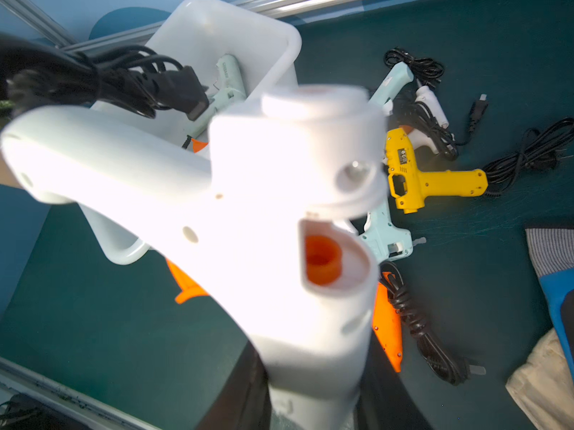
**Question:** Tell me the distance from the viewpoint to pixel x=462, y=201. Roughly is fine.
**Answer:** 31cm

**Question:** whether pixel x=190, y=398 is farther from the viewer than pixel x=396, y=306
**Answer:** yes

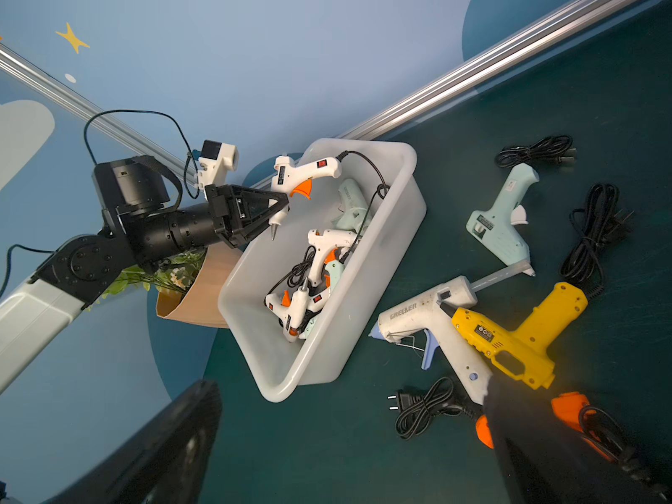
**Question:** Tell me the distance from the viewpoint to pixel x=660, y=423. Roughly is fine.
**Answer:** 24cm

**Question:** whether pixel x=333, y=235 is farther from the viewer than pixel x=129, y=192
**Answer:** yes

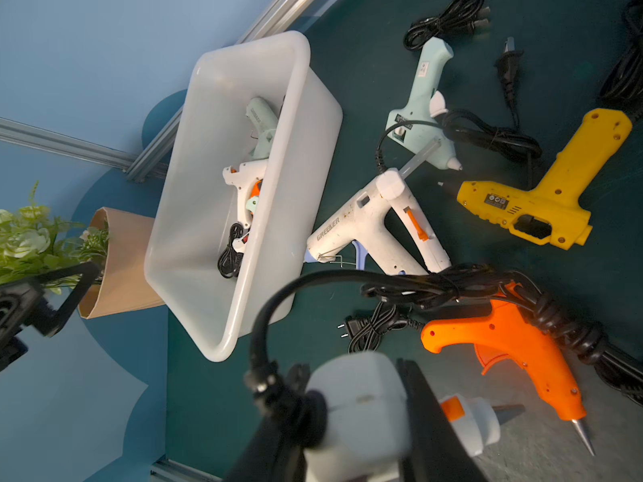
**Question:** Tell me the distance from the viewpoint to pixel x=237, y=20. Roughly is fine.
**Answer:** 49cm

**Question:** whether pixel x=227, y=33 is farther from the viewer than pixel x=149, y=330
**Answer:** no

